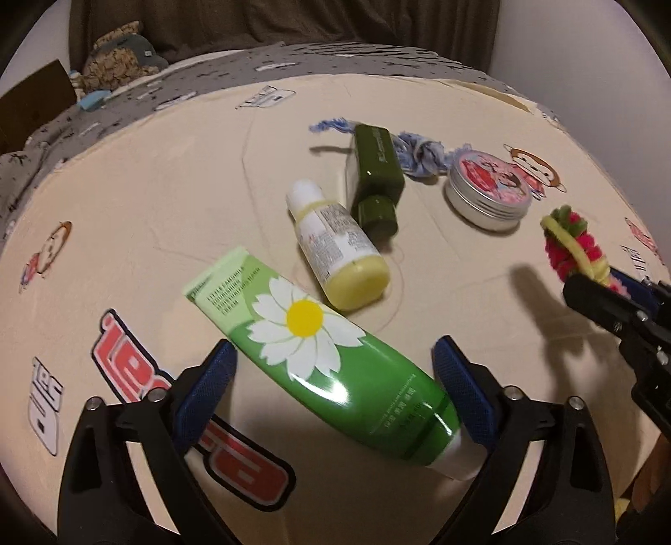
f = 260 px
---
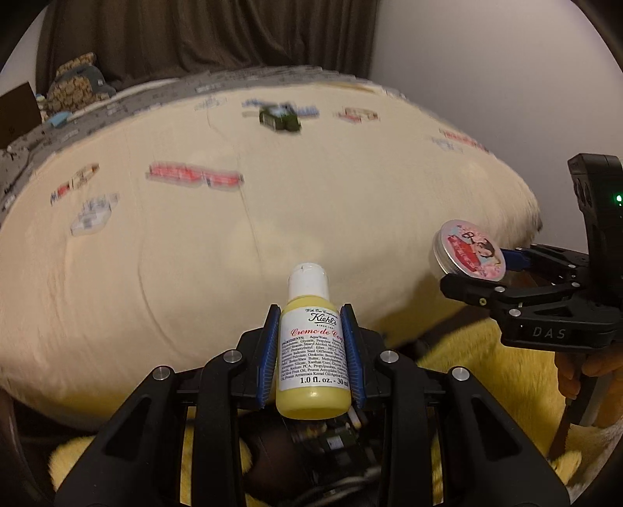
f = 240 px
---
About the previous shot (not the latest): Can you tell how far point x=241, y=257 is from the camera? 13.9 cm
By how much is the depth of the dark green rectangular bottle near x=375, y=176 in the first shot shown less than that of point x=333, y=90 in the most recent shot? 47.5 cm
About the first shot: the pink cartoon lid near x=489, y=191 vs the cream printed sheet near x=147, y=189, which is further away the cream printed sheet
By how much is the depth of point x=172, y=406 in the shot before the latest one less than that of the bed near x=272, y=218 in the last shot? 14.6 cm
